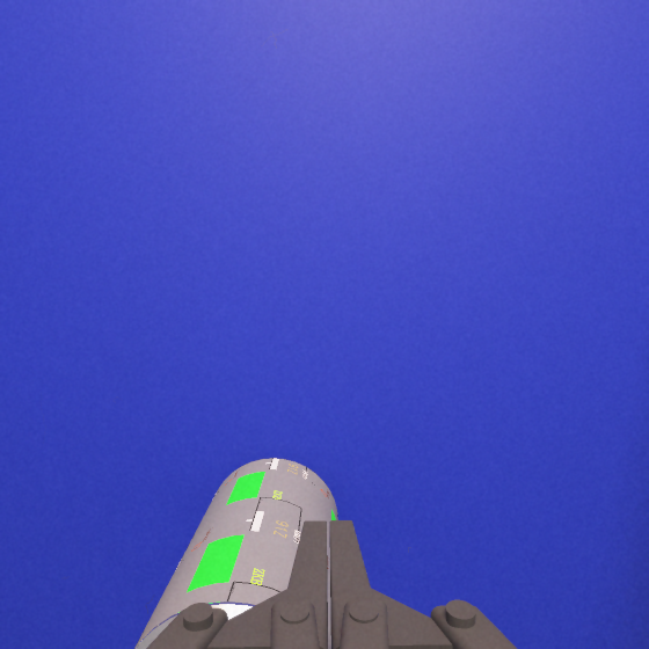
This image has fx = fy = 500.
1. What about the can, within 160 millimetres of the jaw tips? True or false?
True.
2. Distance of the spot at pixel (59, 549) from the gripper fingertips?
Approx. 219 millimetres.
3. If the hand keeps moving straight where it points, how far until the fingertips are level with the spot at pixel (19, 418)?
Approx. 146 millimetres.
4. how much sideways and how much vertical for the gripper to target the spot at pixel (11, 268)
Left 159 millimetres, up 68 millimetres.
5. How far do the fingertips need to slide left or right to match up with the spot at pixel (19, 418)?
Left 160 millimetres.
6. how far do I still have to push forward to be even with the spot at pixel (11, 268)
Approx. 146 millimetres.
